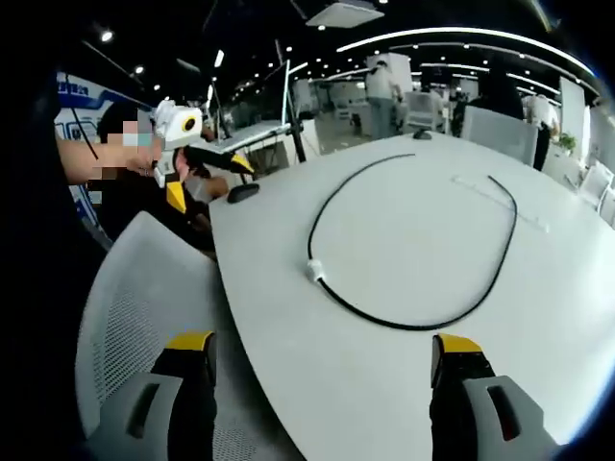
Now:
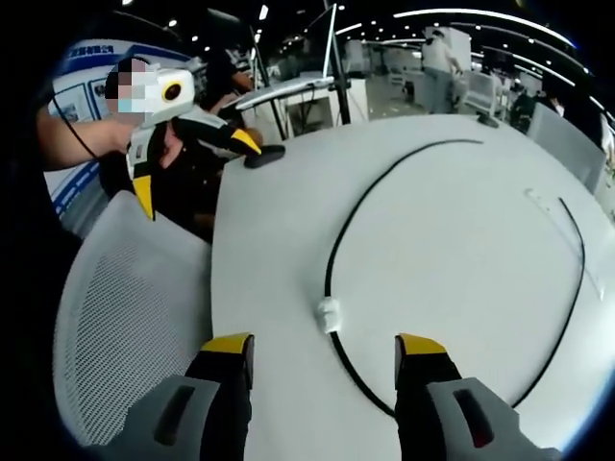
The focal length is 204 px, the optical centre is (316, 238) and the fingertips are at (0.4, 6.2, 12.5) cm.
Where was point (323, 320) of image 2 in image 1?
[312, 273]
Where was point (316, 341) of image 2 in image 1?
[308, 289]
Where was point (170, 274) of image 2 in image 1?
[187, 278]
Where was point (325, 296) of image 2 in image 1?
[309, 260]
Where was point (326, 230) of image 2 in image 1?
[301, 231]
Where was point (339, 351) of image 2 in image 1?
[326, 288]
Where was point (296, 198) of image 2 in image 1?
[275, 216]
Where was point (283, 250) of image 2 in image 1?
[273, 247]
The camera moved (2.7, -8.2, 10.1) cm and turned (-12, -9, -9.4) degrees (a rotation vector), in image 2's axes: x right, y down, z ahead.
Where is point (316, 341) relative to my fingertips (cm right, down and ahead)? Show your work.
In image 1: (308, 289)
Lens distortion: too large to triangulate
Depth ≈ 17.2 cm
Right of the camera ≈ 0.0 cm
Down from the camera ≈ 9.6 cm
From the fingertips = (right, down, depth) - fingertips = (0.0, 9.6, 17.2) - (0.4, 6.2, 12.5) = (-0.4, 3.4, 4.7) cm
Between the fingers? no
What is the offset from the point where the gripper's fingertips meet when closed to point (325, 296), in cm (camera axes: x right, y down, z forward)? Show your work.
In image 1: (309, 260)
Lens distortion: small
With the camera's turn undone = (309, 260) rotated by (12, 9, 9.4) degrees = (341, 218)
Disparity in y = 218 - 296 = -78 px
Pixels from centre = 218 - 238 = -20 px
Depth = (focal length * move down - pixels from centre * move ahead) / disparity = (204 * (-8.2) - (-20) * 10.1) / (-78) = (-1672.8 - (-202)) / (-78) = -1470.8 / (-78) = 18.9 cm
Right of the camera ≈ 0.8 cm
Down from the camera ≈ 5.5 cm
From the fingertips = (right, down, depth) - fingertips = (0.8, 5.5, 18.9) - (0.4, 6.2, 12.5) = (0.4, -0.7, 6.4) cm
Between the fingers? no
